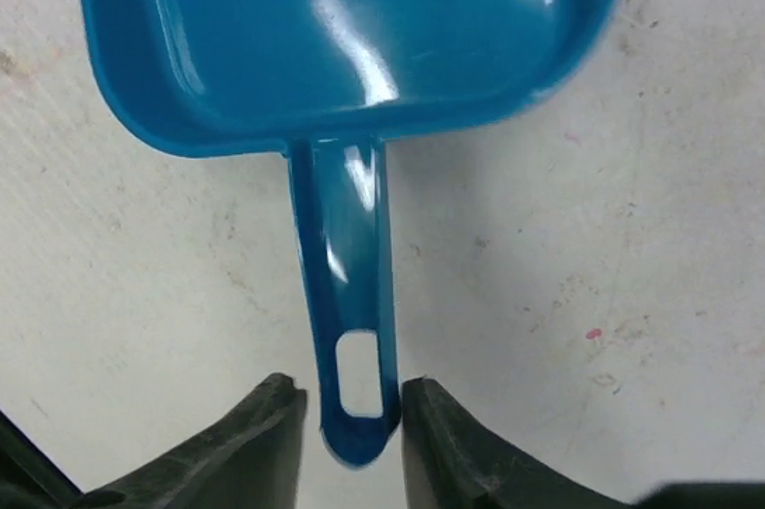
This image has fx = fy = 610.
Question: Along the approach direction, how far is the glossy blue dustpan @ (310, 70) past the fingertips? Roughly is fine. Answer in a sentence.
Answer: The axial distance from the jaws to the glossy blue dustpan @ (310, 70) is 6cm.

